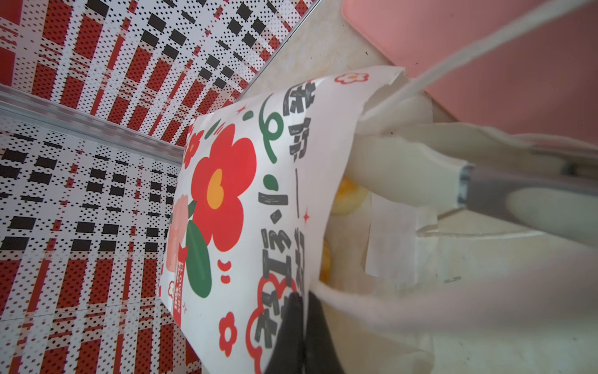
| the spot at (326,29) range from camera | 327 mm |
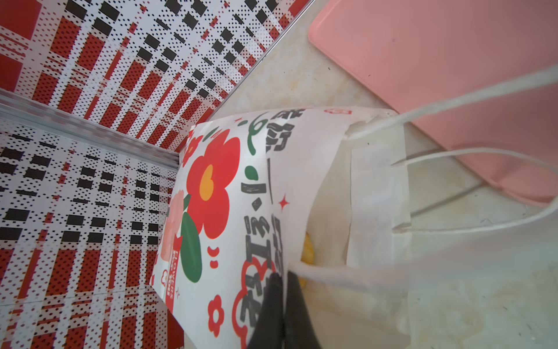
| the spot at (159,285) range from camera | 197 mm |
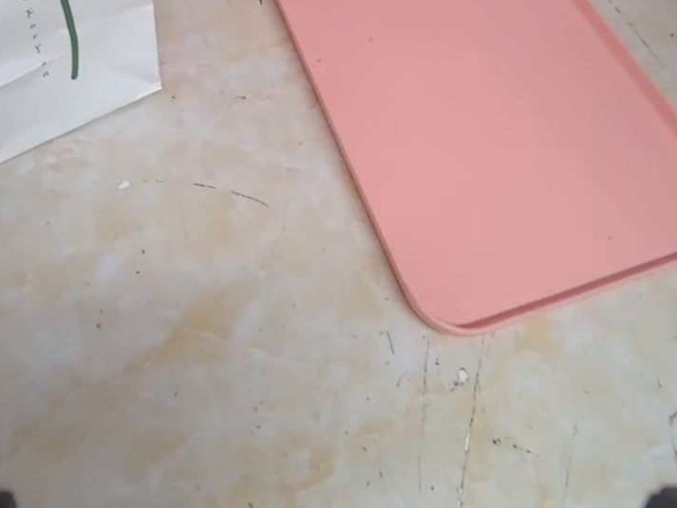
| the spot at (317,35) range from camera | 460 mm |
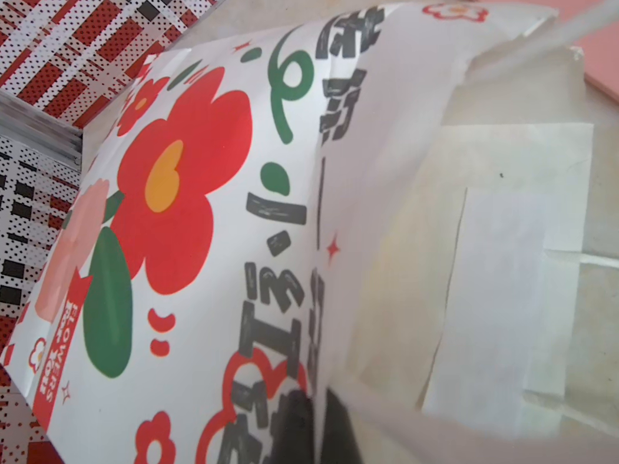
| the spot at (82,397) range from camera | 170 mm |
